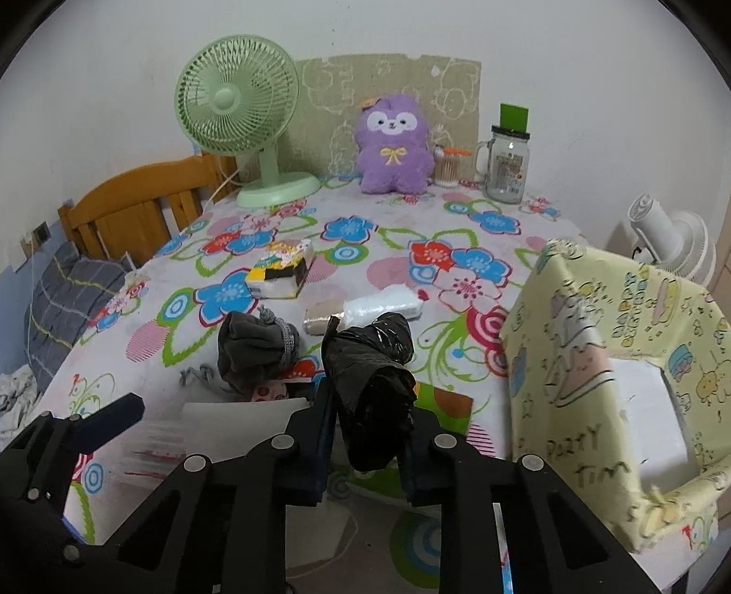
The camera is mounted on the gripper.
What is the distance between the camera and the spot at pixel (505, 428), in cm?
Roughly 15.6 cm

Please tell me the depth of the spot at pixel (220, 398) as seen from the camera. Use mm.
Roughly 181 mm

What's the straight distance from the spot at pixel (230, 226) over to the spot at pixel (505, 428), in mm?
Roughly 455 mm

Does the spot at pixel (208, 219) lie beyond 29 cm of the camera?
Yep

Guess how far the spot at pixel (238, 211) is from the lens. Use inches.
Roughly 18.9 in

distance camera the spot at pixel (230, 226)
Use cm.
Roughly 42.3 cm

